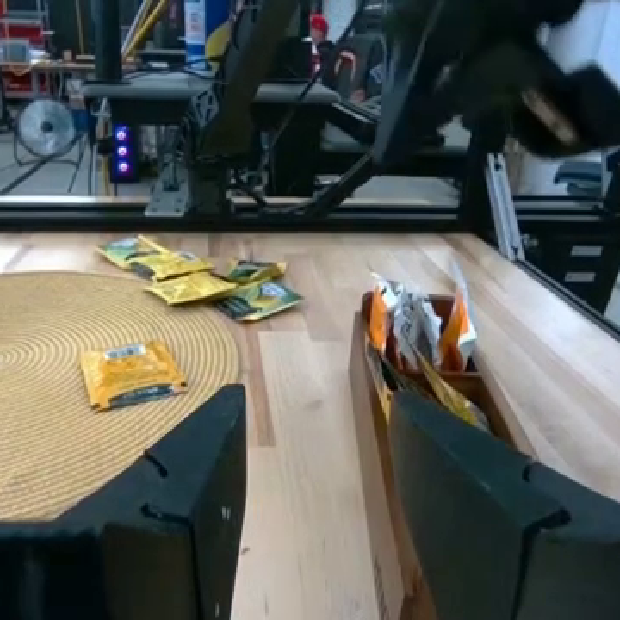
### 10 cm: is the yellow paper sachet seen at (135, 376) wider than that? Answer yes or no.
No

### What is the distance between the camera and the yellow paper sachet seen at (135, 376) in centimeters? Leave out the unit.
32.9

